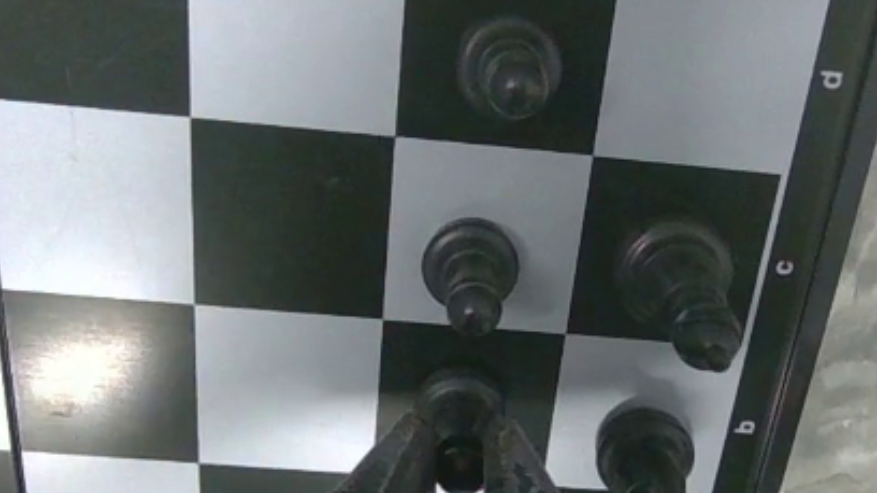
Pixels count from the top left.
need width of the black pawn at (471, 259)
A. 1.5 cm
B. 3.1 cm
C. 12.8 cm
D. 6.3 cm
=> A. 1.5 cm
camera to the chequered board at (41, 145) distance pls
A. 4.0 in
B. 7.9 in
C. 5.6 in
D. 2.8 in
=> C. 5.6 in
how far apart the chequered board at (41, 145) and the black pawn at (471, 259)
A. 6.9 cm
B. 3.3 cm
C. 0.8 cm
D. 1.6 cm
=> A. 6.9 cm
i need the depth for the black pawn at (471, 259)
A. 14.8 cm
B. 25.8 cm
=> A. 14.8 cm
